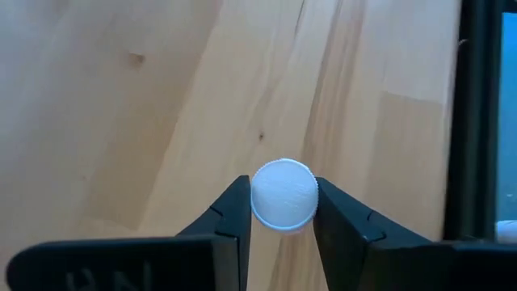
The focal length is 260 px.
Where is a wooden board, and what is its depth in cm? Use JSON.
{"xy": [166, 92], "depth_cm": 20.2}
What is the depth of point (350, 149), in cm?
18.0
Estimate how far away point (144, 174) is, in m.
0.184
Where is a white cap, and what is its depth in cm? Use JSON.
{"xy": [284, 184], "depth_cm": 10.0}
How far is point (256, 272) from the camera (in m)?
0.160
